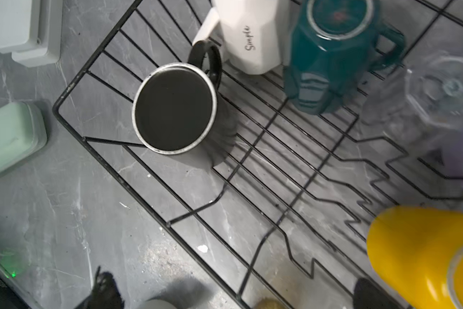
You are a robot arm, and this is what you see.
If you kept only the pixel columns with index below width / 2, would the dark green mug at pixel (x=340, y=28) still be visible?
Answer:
No
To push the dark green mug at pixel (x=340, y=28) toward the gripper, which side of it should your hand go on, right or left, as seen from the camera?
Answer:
Right
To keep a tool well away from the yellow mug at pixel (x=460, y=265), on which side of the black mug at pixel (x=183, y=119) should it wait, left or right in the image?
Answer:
Left
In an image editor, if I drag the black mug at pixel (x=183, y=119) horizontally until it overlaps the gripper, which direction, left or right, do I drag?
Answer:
Right
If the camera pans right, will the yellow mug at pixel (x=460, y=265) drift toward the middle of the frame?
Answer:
Yes
